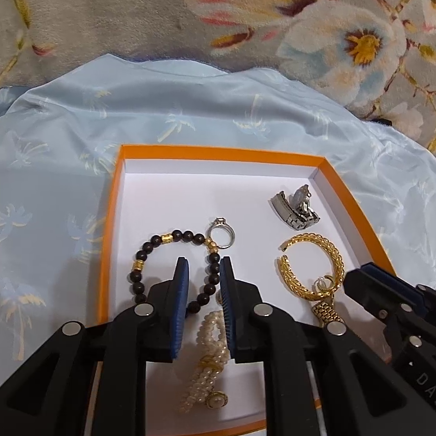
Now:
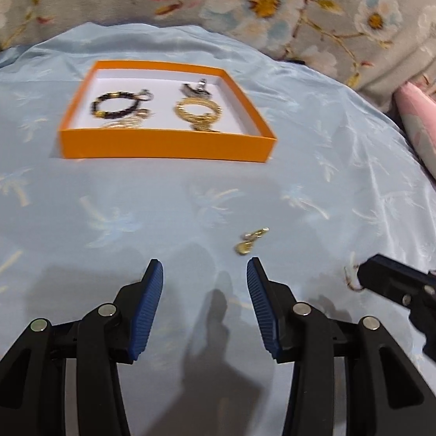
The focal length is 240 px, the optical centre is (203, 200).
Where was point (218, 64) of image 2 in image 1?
[314, 146]
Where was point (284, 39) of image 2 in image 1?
[375, 93]
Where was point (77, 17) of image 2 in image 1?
[90, 46]
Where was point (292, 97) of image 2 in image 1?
[397, 195]
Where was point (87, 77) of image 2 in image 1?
[102, 207]
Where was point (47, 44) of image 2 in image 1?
[46, 90]
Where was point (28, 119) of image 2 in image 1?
[10, 288]
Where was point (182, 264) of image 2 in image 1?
out of view
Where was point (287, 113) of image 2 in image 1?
[398, 234]
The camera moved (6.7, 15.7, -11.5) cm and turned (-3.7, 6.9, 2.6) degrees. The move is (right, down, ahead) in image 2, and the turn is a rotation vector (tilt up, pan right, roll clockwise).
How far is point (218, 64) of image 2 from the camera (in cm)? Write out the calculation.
Match in image 1: (314, 146)
Lens distortion: too large to triangulate
Estimated depth ~ 37.8 cm
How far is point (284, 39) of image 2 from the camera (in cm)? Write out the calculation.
Match in image 1: (375, 93)
Lens distortion: too large to triangulate
Estimated depth ~ 45.1 cm
